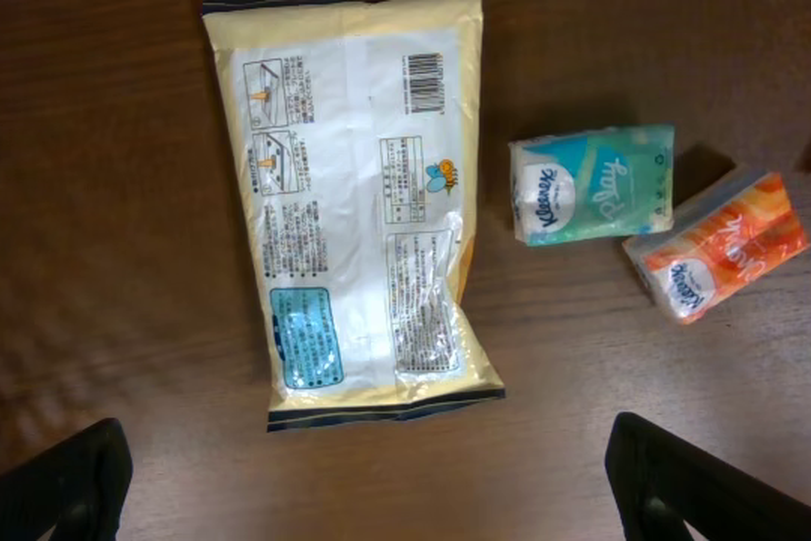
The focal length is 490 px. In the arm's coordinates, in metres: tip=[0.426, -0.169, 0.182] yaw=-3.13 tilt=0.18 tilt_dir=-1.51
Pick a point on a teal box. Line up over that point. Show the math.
Teal box: at (592, 175)
Where the gripper would land: (373, 255)
Error right in the image ≈ 0.106 m
Error up in the image ≈ 0.041 m
Image right, in the arm's axes = (cos(yaw), sin(yaw)) = (cos(-3.13), sin(-3.13)) = (-1.000, -0.012)
Image up, in the arm's axes = (-sin(yaw), cos(yaw)) = (0.012, -1.000)
Move = error right · image right + error up · image up = 0.106 · (-1.000, -0.012) + 0.041 · (0.012, -1.000) = (-0.106, -0.042) m
Goal = tip + move = (0.426, -0.169) + (-0.106, -0.042) = (0.320, -0.211) m
Distance to move = √((-0.106)² + (-0.042)²) = 0.114 m
Lined up before moving (within 0.02 m)? 0.114 ≥ 0.02, so no
